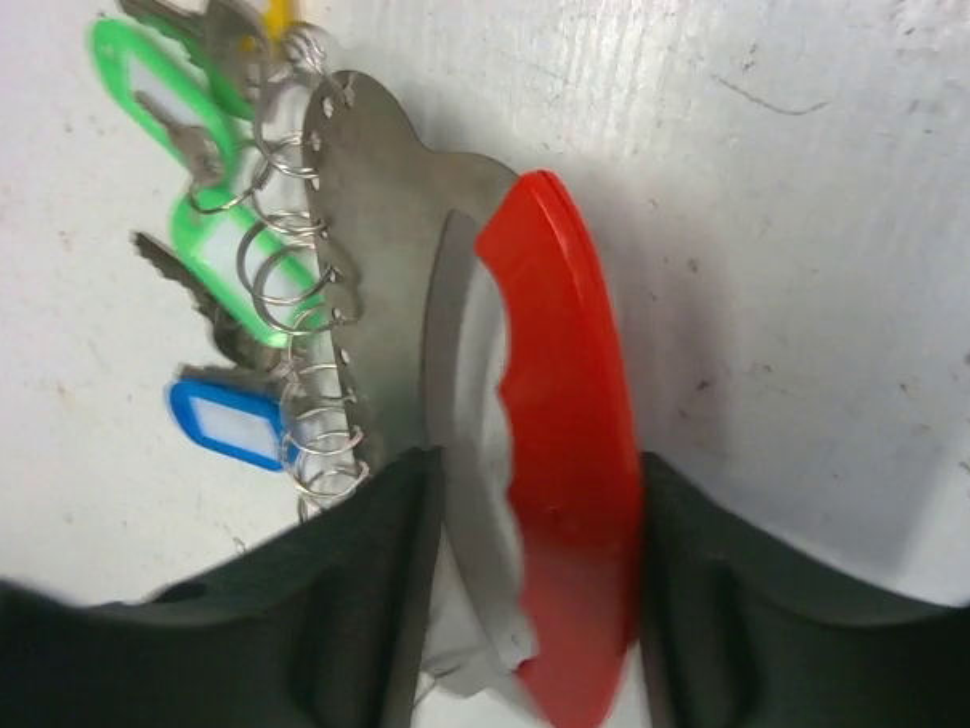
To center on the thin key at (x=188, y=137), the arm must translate left.
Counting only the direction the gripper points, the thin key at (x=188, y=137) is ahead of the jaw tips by 8 cm.
